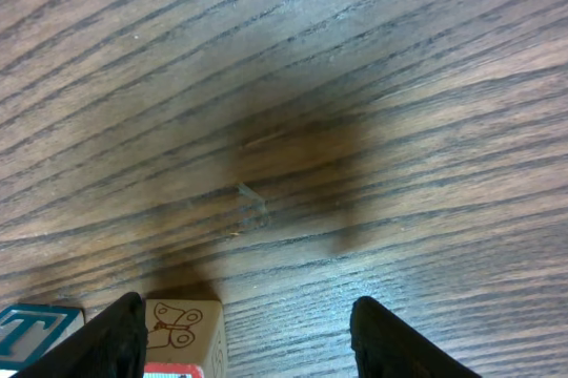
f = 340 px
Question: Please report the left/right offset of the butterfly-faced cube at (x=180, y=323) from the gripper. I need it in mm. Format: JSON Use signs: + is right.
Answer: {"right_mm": -25}

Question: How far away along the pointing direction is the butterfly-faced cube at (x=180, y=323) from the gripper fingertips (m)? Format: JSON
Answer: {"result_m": 0.011}

